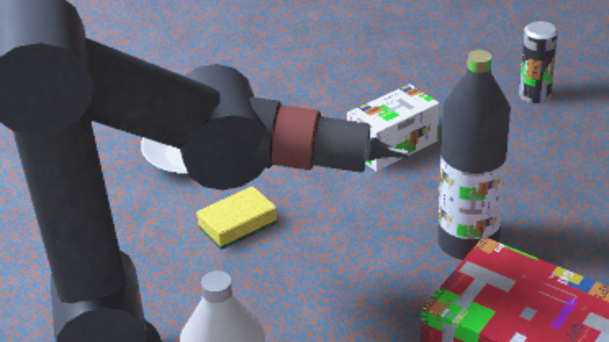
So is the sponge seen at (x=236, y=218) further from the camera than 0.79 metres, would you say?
yep
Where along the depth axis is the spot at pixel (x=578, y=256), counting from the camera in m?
1.6 metres
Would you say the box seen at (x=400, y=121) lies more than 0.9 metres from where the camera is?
yep
